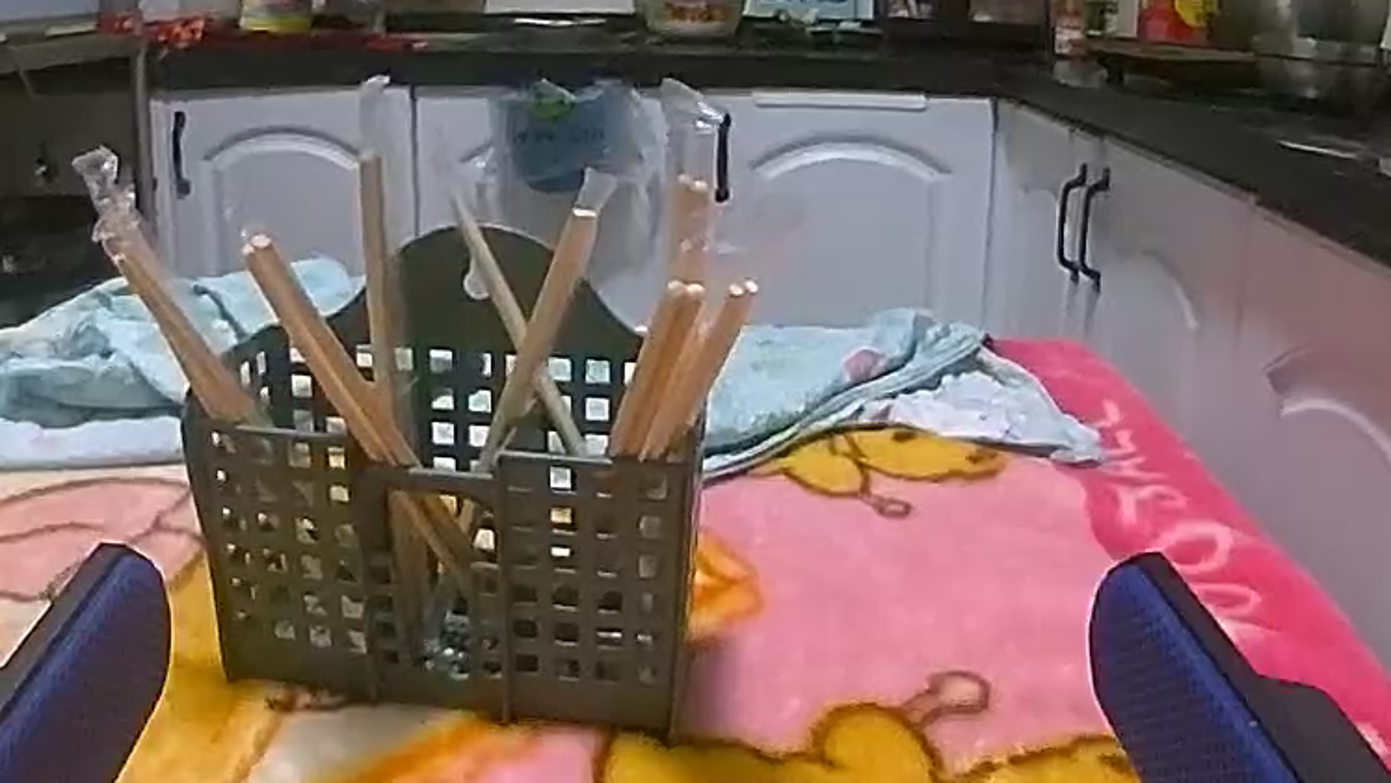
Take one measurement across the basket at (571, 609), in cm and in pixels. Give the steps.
Real size ~ 17.3 cm
Opposite edges: (421, 704), (460, 235)
Size in pixels = sqrt((460 - 421)**2 + (704 - 235)**2) = 471 px
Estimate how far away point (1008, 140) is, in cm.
147.0
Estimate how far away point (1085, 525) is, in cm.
51.2
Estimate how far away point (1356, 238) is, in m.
0.550
